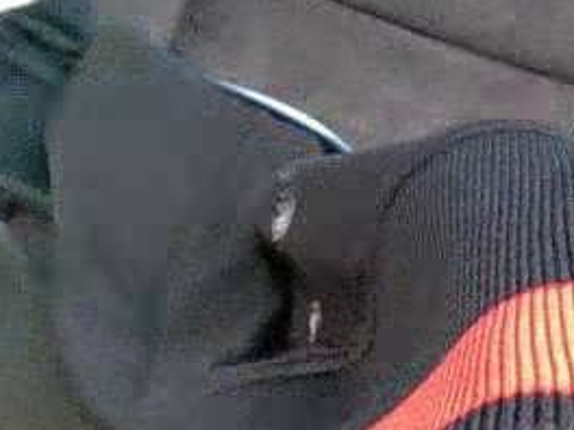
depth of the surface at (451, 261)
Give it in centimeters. 7.7
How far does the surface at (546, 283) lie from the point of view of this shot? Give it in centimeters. 6.7
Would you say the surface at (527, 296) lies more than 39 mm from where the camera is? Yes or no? Yes.
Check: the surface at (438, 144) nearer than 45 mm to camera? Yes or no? No.
